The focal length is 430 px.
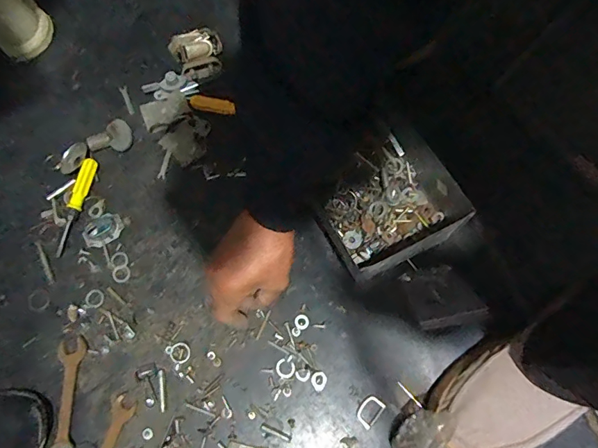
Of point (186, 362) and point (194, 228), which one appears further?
point (194, 228)

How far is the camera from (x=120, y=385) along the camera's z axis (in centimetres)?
46.5

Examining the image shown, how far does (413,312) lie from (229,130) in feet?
1.057

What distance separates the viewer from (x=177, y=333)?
48.8 centimetres

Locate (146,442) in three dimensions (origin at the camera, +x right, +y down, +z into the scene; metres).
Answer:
(-0.161, 0.230, 0.444)

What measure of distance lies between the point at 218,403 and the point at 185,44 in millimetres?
472

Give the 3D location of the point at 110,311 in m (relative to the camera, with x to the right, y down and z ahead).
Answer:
(-0.221, 0.103, 0.493)

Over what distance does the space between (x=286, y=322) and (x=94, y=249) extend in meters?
0.253

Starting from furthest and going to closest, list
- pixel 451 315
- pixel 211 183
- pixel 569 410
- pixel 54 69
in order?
1. pixel 54 69
2. pixel 211 183
3. pixel 451 315
4. pixel 569 410

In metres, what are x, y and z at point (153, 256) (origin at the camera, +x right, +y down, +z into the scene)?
(-0.180, 0.040, 0.522)

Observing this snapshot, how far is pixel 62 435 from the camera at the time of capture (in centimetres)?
44.2

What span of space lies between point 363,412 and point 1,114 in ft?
1.995

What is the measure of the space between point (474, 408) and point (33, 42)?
0.732m

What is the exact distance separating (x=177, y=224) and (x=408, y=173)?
0.291 metres

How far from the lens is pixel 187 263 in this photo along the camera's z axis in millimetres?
519

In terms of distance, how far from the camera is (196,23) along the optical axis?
0.647m

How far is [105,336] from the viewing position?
480 millimetres

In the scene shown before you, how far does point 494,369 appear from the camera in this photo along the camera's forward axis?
1.445 ft

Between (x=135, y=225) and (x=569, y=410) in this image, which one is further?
(x=135, y=225)

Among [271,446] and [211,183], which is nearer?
[271,446]

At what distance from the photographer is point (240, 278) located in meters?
0.412

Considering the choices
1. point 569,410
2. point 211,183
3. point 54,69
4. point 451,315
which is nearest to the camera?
point 569,410

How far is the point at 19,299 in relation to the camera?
0.493 meters
